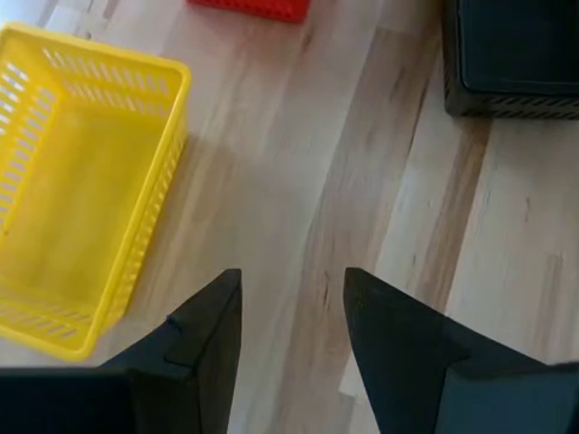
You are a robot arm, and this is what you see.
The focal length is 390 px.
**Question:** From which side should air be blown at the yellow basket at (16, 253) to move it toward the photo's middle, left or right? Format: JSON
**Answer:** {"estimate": "left"}

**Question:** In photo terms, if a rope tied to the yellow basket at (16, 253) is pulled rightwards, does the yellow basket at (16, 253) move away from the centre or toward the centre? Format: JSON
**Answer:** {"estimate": "toward the centre"}

